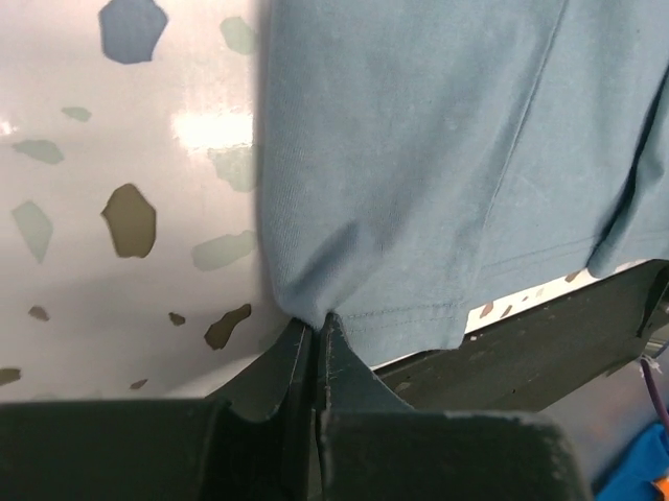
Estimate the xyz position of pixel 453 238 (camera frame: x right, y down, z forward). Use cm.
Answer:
(4.6, -0.6, 16.6)

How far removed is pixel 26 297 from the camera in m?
0.099

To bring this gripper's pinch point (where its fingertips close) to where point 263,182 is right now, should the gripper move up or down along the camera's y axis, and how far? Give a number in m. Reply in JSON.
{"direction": "up", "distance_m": 0.045}

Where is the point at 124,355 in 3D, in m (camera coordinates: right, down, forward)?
(-0.064, 0.030, 0.119)

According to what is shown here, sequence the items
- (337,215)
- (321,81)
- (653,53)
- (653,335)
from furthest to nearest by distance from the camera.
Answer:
(653,335)
(653,53)
(337,215)
(321,81)

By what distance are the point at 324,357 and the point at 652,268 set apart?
33.8 cm

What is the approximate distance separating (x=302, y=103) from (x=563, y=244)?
0.178 metres

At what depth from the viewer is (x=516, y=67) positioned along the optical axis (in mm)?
146

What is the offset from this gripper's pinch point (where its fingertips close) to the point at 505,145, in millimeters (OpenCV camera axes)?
(73, -67, 12)

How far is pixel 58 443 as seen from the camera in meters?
0.031

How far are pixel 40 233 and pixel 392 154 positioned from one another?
0.328 ft

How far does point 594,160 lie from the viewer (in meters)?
0.199

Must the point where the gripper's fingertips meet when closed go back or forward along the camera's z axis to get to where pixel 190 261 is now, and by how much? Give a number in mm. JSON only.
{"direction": "back", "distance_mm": 31}

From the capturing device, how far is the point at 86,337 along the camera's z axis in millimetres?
111

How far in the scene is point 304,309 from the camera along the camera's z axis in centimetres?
13.6

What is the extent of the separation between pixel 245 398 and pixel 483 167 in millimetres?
127

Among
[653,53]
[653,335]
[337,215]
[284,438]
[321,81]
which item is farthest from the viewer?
[653,335]

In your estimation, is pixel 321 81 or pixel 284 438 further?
pixel 321 81

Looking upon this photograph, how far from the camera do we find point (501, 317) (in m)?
0.231

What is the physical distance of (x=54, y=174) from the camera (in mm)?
90

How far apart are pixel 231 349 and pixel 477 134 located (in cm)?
11.6

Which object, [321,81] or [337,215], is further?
[337,215]

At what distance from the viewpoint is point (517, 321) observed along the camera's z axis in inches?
9.43

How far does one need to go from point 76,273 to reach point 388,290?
0.337 feet

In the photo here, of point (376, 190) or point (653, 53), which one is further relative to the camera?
point (653, 53)

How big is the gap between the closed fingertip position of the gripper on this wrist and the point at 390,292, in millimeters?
31

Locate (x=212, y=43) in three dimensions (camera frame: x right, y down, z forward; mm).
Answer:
(-30, -50, 95)
